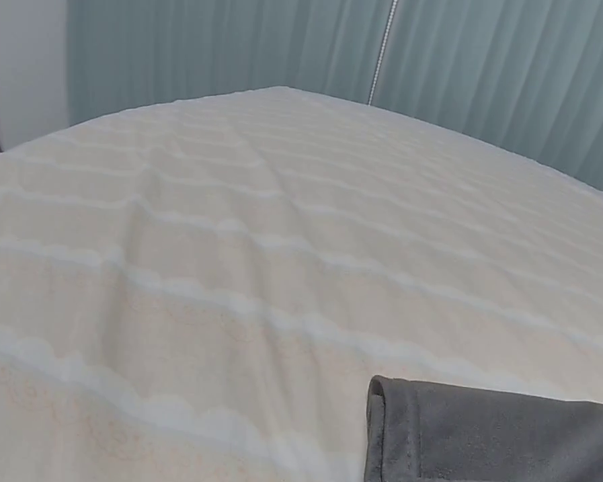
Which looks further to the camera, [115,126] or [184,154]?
[115,126]

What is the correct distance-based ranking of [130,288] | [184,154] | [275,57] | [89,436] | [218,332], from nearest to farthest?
[89,436], [218,332], [130,288], [184,154], [275,57]

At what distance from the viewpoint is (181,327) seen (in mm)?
180

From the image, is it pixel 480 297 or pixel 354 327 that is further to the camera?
pixel 480 297

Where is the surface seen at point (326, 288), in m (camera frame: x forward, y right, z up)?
(0.222, 0.015, -0.030)

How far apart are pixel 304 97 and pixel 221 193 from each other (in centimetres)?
88.8

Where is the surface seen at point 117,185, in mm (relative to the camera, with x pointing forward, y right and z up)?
(338, -177, 59)

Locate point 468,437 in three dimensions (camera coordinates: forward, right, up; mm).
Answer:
(118, 68, -81)

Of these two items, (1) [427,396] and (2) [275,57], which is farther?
(2) [275,57]

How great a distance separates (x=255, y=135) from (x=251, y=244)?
34.7cm

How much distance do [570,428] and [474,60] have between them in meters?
1.60

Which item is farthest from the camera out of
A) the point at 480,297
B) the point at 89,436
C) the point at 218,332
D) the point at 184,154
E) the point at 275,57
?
the point at 275,57

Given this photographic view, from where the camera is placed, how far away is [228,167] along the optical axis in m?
0.40

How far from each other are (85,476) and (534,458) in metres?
0.19

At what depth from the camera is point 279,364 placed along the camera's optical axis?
16.4 cm

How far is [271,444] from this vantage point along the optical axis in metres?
0.12

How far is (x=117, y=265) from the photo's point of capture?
0.22m

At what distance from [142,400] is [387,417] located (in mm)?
107

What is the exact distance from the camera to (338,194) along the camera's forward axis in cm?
37.3

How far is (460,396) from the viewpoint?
0.14 m

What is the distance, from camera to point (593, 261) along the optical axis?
1.163 feet

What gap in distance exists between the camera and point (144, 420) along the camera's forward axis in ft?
0.42

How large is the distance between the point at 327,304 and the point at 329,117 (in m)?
0.68
